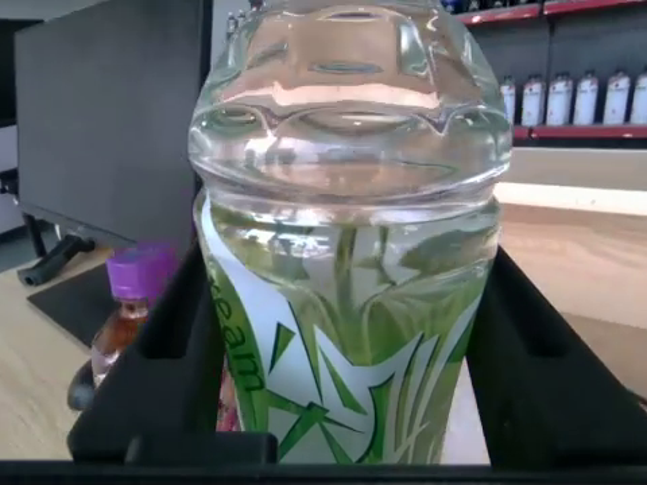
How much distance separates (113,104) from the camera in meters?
0.477

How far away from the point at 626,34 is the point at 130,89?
173.1cm

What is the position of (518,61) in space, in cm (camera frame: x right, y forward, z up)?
(74.9, 173.4, 70.0)

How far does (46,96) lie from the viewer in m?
0.591

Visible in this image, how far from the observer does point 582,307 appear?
0.459 m

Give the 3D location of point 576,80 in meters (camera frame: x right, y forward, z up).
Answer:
(0.930, 1.665, 0.600)

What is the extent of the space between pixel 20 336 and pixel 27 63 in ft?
1.285

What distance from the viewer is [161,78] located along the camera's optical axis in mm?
413

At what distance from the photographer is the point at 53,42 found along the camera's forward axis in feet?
1.870

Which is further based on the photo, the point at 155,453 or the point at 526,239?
the point at 526,239

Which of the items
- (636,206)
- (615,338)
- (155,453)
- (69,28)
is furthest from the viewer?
(69,28)

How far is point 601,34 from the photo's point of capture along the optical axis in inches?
61.95

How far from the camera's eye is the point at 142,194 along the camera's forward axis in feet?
1.482

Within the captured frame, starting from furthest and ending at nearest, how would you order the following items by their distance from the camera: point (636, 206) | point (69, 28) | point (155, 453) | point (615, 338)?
point (69, 28) → point (615, 338) → point (636, 206) → point (155, 453)

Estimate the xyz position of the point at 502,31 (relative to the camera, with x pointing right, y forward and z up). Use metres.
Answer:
(0.679, 1.713, 0.806)

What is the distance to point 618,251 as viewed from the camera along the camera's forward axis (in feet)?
1.376

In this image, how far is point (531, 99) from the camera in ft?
5.286

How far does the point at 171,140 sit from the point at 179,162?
0.081 ft

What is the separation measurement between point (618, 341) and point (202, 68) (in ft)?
1.487

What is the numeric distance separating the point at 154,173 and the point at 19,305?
13.35 inches

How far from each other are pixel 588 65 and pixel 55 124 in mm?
1755

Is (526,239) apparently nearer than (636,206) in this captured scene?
No

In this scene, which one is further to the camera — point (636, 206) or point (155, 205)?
point (155, 205)
